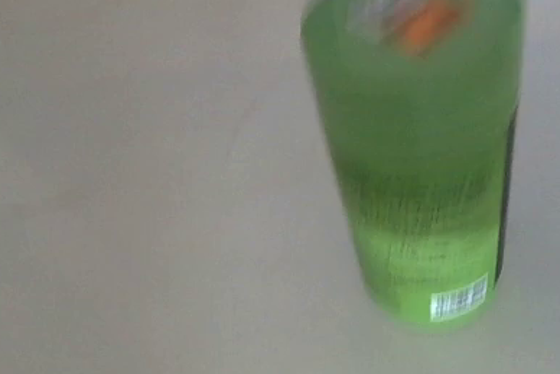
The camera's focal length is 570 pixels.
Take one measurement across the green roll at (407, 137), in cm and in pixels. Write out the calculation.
Actual span ≈ 4.6 cm
Endpoints: (326, 137), (514, 137)
Span in the image = 514 - 326 = 188 px
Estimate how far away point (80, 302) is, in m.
0.234
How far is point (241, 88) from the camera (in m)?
0.295
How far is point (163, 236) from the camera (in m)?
0.246
